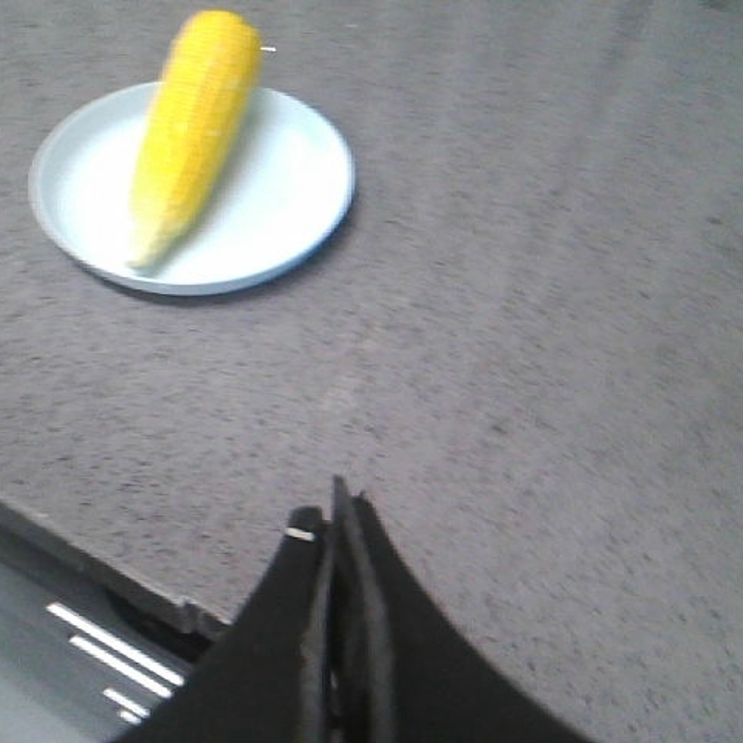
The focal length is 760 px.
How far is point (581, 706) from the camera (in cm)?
29.9
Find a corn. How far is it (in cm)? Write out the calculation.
Location: (214, 58)
Opposite edges: (147, 127), (226, 155)
Size in the image = sqrt((226 - 147)**2 + (155 - 127)**2) = 84 px
Physical size ~ 4.6 cm
Depth = focal length * physical size / size in the image = 760 * 4.6 / 84 = 41.6 cm
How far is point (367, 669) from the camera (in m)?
0.07
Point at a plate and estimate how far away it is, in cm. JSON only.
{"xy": [284, 192], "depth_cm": 46.7}
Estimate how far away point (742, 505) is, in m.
0.36
